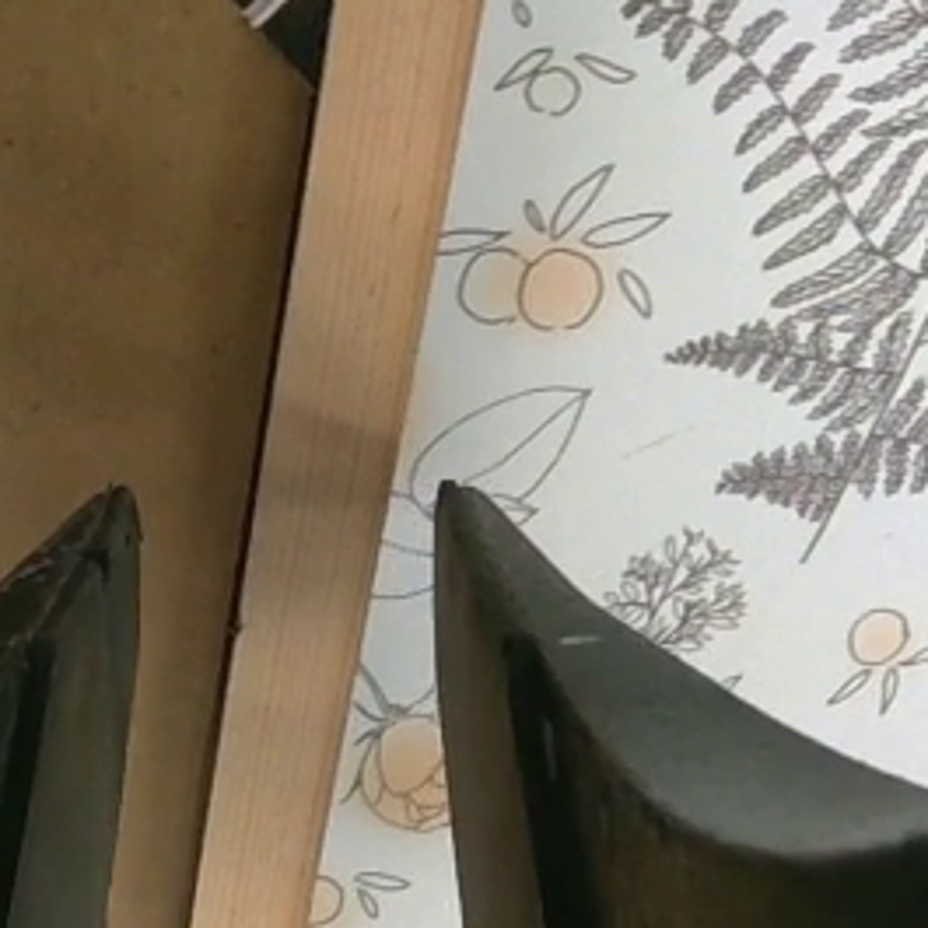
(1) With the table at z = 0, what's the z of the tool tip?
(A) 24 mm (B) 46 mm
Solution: A
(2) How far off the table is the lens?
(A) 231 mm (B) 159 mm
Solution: B
